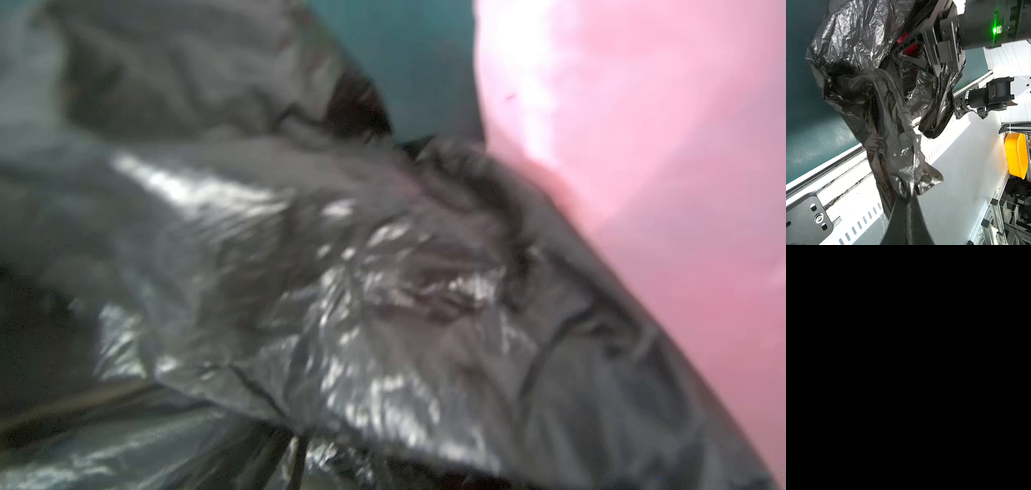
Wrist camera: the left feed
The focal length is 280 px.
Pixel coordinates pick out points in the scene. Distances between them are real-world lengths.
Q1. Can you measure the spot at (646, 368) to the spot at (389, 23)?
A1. Somewhere around 19.2 cm.

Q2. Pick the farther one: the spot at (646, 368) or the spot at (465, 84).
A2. The more distant is the spot at (465, 84).

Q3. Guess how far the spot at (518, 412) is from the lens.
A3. Its depth is about 10.3 cm.

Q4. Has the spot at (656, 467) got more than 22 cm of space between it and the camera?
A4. Nope

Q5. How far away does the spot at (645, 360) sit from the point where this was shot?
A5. 10.8 cm from the camera.

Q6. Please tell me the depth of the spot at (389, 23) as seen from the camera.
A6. Somewhere near 14.9 cm.

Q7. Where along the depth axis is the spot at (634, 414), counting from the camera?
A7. The spot at (634, 414) sits about 10.5 cm away.

